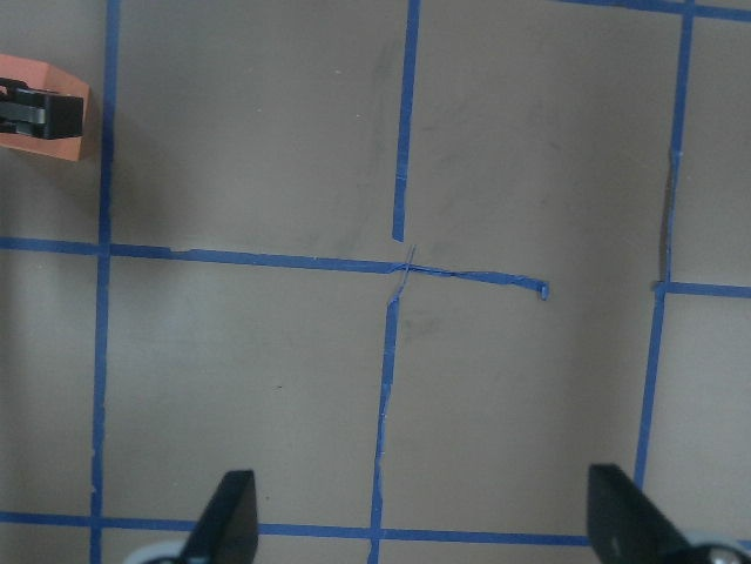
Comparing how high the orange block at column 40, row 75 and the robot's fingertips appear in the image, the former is higher.
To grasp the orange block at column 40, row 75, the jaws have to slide left.
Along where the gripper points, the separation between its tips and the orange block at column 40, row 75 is 0.235 m.
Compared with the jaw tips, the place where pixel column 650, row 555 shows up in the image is lower.
